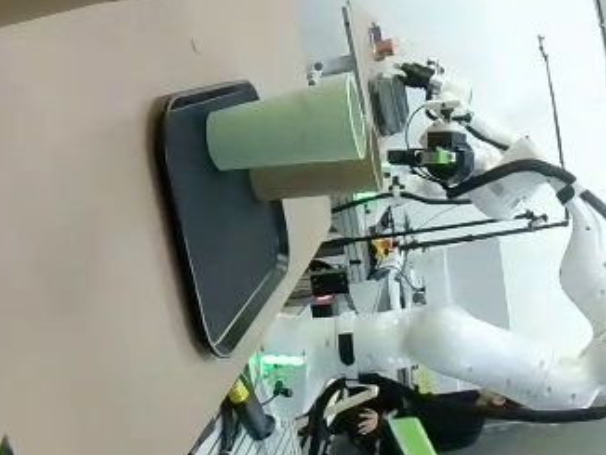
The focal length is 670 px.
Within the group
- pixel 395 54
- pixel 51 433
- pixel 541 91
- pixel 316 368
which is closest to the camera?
pixel 51 433

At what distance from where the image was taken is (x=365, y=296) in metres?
2.944

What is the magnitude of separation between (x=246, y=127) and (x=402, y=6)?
10.221ft

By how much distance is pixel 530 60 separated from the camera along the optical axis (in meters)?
3.613

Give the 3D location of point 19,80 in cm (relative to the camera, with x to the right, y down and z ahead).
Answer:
(-18.0, -9.4, 39.7)

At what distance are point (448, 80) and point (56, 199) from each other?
8.208ft

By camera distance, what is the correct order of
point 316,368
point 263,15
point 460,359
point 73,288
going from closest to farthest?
point 73,288 → point 263,15 → point 460,359 → point 316,368

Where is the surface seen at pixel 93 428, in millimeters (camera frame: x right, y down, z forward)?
(-141, 140, 435)

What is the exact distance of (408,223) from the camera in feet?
9.677

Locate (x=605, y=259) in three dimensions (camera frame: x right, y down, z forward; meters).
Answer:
(0.556, 0.060, 1.155)

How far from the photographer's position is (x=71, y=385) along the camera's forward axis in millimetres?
416

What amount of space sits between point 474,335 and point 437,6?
2827 millimetres

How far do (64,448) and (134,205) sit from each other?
0.697 feet

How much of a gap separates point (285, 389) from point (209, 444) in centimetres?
25.8

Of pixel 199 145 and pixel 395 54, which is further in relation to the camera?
pixel 395 54

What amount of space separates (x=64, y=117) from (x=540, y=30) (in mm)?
3606

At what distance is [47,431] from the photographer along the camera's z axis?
15.08 inches

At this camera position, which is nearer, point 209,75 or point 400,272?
point 209,75

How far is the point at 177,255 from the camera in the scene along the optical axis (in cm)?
60.3

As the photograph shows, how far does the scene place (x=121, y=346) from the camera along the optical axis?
48.7 centimetres

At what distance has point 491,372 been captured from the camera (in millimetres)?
1091

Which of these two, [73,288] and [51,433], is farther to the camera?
[73,288]

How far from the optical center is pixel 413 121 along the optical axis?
2945 mm
